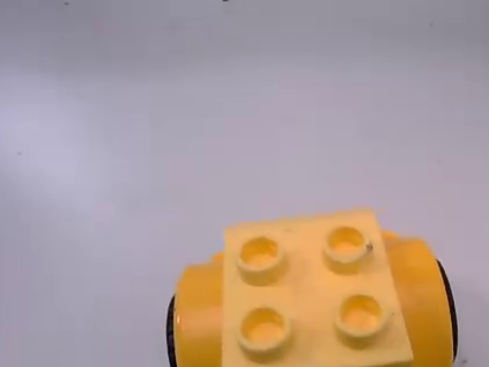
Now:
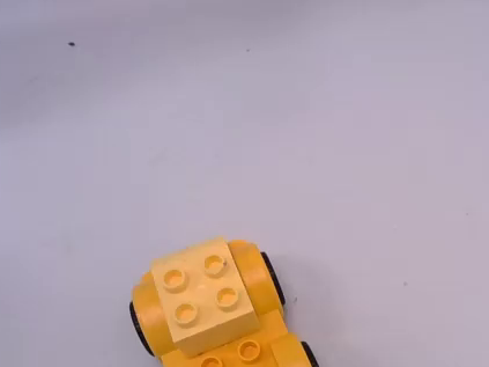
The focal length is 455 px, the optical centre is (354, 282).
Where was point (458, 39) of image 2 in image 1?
out of view
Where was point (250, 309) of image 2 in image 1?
[404, 354]
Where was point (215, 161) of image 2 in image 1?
[364, 135]
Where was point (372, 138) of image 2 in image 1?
out of view
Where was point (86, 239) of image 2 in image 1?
[158, 200]
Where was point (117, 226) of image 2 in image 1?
[205, 191]
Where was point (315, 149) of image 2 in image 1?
out of view
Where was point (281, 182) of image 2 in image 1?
[458, 175]
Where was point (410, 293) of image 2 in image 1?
out of view
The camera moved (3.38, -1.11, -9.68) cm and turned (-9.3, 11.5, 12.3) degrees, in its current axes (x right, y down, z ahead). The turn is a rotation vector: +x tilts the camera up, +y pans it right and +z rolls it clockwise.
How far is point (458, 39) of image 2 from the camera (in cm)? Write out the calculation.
Same point in image 1: out of view, so can't triangulate
Depth ≈ 31.7 cm
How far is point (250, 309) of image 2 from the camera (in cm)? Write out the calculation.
Same point in image 1: (404, 354)
Lens distortion: small
Corrected for the turn = (404, 354) rotated by (9.3, -11.5, -12.3) degrees = (319, 277)
Disparity in x = 319 - 250 = 69 px
Pixels from centre = 319 - 354 = -35 px
Depth = (focal length × move right - pixels from centre × move ahead) / disparity = (455 × 3.38 - (-35) × (-9.68)) / 69 = (1537.9 - 338.8) / 69 = 1199.1 / 69 = 17.4 cm
